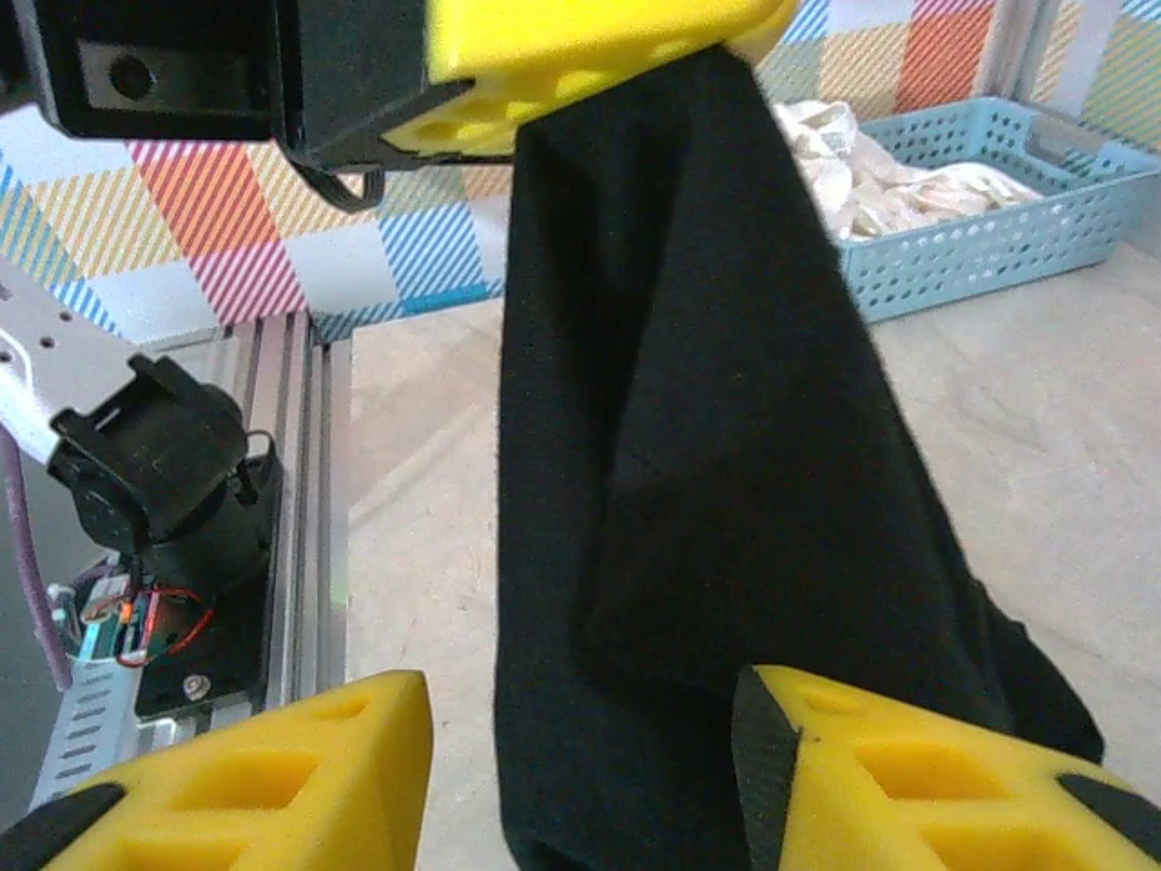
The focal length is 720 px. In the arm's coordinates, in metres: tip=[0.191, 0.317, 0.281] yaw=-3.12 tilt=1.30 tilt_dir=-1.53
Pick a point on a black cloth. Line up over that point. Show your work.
Black cloth: pixel (719, 503)
Spot straight below the gripper: (591, 771)
Error right in the picture ~ 0.018 m
Error up in the picture ~ 0.019 m
Picture right, in the arm's axes = (cos(yaw), sin(yaw)) = (cos(-3.12), sin(-3.12)) = (-1.000, -0.022)
Picture up, in the arm's axes = (-sin(yaw), cos(yaw)) = (0.022, -1.000)
Move = error right * picture right + error up * picture up = 0.018 * (-1.000, -0.022) + 0.019 * (0.022, -1.000) = (-0.018, -0.019) m
Goal = tip + move = (0.191, 0.317) + (-0.018, -0.019) = (0.173, 0.298) m
Distance to move = sqrt((-0.018)**2 + (-0.019)**2) = 0.026 m
Lined up before moving (within 0.02 m)? 0.026 >= 0.02, so no
